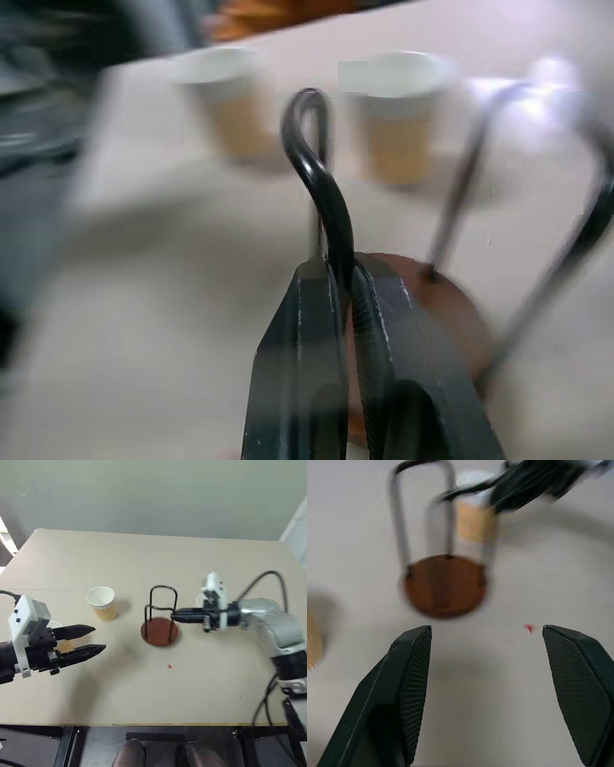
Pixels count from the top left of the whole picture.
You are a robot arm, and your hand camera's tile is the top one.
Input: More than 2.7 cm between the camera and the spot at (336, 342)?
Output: yes
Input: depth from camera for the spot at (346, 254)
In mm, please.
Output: 88 mm
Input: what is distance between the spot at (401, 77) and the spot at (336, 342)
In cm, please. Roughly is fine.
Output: 27 cm
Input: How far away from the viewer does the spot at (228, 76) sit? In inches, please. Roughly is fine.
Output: 12 in
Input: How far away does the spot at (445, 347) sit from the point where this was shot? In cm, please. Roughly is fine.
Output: 6 cm
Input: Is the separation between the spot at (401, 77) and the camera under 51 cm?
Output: yes
